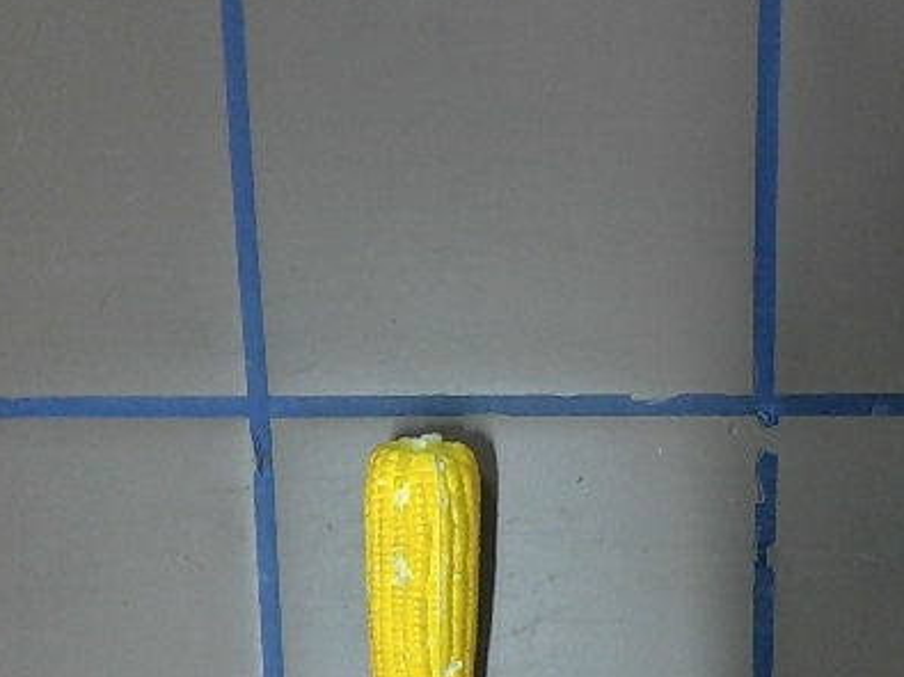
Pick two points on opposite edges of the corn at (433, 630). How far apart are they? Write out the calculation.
True size ≈ 4.8 cm
Edges: (369, 630), (474, 630)
Apparent size = 474 − 369 = 105 px
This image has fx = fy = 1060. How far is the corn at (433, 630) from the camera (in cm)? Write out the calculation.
Distance from the camera = focal length × true size ÷ apparent size = 1060 × 4.8 ÷ 105 = 48.5 cm
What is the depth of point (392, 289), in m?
0.50
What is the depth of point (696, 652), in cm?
52.2
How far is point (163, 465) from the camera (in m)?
0.52
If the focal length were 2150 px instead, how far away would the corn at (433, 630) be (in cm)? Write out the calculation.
Distance from the camera = focal length × true size ÷ apparent size = 2150 × 4.8 ÷ 105 = 98.3 cm
